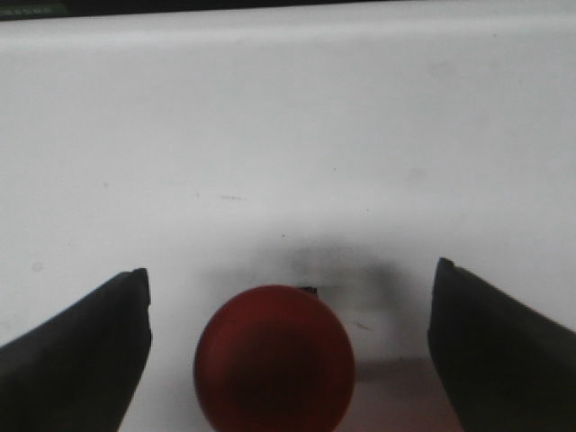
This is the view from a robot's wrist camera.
Q1. how far is the red button at (274, 362) away from the gripper tips
Give it in centimetres. Answer in JSON.
A1. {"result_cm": 2.5}

